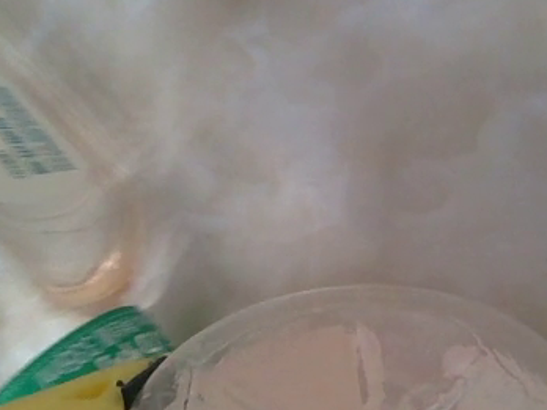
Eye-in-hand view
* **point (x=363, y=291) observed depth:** 12.6 cm.
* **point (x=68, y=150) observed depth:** 14.7 cm.
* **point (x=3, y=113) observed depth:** 14.2 cm.
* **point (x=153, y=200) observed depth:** 15.6 cm.
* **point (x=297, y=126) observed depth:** 13.1 cm.
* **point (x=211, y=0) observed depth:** 13.7 cm.
